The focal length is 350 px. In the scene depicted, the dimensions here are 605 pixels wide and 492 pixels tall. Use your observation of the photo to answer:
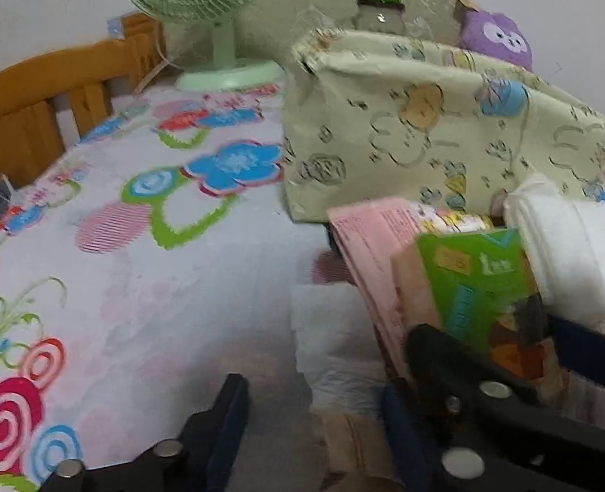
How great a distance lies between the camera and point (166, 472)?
60 mm

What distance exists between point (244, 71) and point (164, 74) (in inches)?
8.41

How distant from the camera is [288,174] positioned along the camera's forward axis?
0.588 feet

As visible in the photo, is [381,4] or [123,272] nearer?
[123,272]

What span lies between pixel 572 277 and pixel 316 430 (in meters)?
0.121

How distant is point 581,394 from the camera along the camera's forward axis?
101 millimetres

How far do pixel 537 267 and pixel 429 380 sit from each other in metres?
0.086

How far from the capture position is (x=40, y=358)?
126 millimetres

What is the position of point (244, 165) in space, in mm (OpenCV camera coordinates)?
(-44, -62, 259)

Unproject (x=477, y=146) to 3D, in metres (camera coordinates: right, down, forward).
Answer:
(0.086, -0.052, 0.154)

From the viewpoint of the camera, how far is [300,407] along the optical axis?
0.116 meters

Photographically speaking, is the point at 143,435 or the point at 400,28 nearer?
the point at 143,435

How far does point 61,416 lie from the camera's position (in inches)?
4.15

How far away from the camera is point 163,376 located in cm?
12.4

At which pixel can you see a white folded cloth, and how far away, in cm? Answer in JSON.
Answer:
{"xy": [337, 345], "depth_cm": 11.7}

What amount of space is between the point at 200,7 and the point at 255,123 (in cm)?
20.2

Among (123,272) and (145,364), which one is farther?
(123,272)

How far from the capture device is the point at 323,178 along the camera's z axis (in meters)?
0.172

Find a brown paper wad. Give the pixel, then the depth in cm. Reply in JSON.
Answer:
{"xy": [361, 468], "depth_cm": 8.4}
